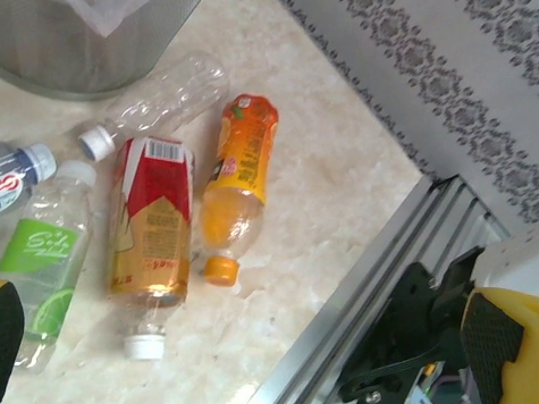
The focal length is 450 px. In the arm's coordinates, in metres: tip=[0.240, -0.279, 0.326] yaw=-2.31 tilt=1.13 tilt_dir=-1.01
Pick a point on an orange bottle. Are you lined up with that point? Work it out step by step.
Orange bottle: at (242, 179)
Spot straight below the gripper: (29, 402)
Gap right in the picture ~ 0.135 m
Gap up in the picture ~ 0.190 m
Picture right, in the arm's axes = (cos(yaw), sin(yaw)) = (cos(-2.31), sin(-2.31)) = (-0.674, -0.739)
Picture up, in the arm's axes = (-sin(yaw), cos(yaw)) = (0.739, -0.674)
Move = gap right * picture right + gap up * picture up = 0.135 * (-0.674, -0.739) + 0.190 * (0.739, -0.674) = (0.049, -0.228) m
Target = tip + move = (0.240, -0.279) + (0.049, -0.228) = (0.289, -0.507) m
Distance to move = sqrt(0.049**2 + (-0.228)**2) = 0.233 m
Lined up (within 0.02 m)? 0.233 >= 0.02, so no
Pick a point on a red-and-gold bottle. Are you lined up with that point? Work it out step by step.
Red-and-gold bottle: at (152, 220)
Spot straight below the gripper: (29, 402)
Gap right in the picture ~ 0.053 m
Gap up in the picture ~ 0.128 m
Picture right, in the arm's axes = (cos(yaw), sin(yaw)) = (cos(-2.31), sin(-2.31)) = (-0.674, -0.739)
Picture up, in the arm's axes = (-sin(yaw), cos(yaw)) = (0.739, -0.674)
Move = gap right * picture right + gap up * picture up = 0.053 * (-0.674, -0.739) + 0.128 * (0.739, -0.674) = (0.059, -0.125) m
Target = tip + move = (0.240, -0.279) + (0.059, -0.125) = (0.299, -0.404) m
Distance to move = sqrt(0.059**2 + (-0.125)**2) = 0.138 m
Lined up (within 0.02 m)? 0.138 >= 0.02, so no
